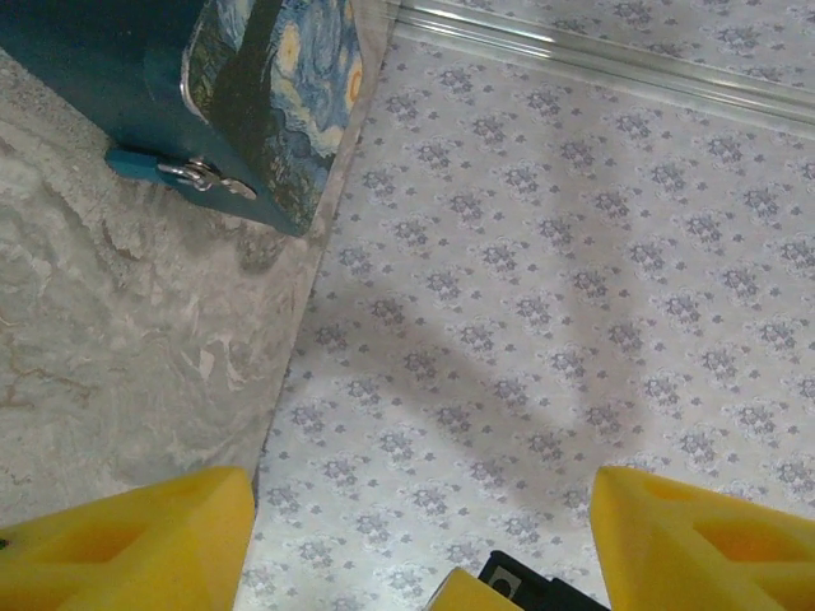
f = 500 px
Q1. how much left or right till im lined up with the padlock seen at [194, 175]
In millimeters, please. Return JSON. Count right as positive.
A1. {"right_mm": -110}

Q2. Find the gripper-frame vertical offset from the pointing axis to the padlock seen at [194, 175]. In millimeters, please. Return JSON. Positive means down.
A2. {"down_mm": -25}

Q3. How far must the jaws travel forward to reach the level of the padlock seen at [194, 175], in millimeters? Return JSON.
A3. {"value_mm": 176}

